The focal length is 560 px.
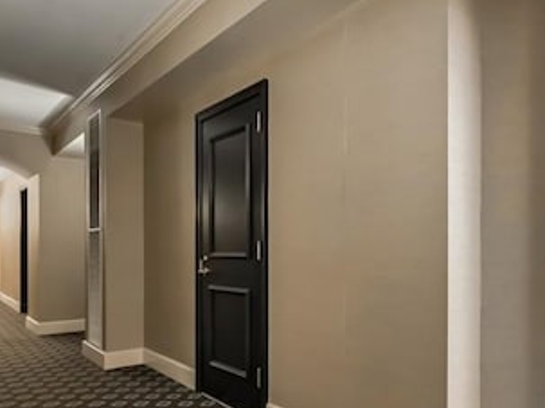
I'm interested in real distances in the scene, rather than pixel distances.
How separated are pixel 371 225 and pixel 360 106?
62cm

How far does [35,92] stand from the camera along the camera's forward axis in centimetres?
663

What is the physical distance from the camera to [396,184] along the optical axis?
2.61 meters

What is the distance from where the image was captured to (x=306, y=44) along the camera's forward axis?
340 cm

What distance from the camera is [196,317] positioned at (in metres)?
4.71

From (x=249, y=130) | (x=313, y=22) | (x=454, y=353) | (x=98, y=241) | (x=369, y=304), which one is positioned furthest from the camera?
(x=98, y=241)

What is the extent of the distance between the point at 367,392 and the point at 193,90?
3033mm

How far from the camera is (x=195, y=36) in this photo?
391cm

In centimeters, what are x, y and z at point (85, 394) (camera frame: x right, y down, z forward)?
(-142, 151, 471)

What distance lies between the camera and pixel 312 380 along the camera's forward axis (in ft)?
10.4

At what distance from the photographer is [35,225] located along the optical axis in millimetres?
8607

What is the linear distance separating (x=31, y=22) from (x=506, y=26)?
3.49 metres

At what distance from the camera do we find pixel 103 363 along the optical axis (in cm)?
568

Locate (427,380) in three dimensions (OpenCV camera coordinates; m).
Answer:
(0.68, 0.78, 2.37)

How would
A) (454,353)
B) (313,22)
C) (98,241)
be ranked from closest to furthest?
(454,353)
(313,22)
(98,241)

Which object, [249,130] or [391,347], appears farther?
[249,130]

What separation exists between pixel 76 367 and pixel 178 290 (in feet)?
5.02

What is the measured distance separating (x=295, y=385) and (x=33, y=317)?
6324 millimetres

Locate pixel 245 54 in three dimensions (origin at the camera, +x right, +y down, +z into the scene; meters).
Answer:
(-0.14, -0.97, 3.92)

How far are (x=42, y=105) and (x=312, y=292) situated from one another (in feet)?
16.6

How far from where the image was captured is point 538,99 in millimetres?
2432

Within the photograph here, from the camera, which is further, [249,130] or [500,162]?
[249,130]

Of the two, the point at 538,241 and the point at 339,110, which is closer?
the point at 538,241
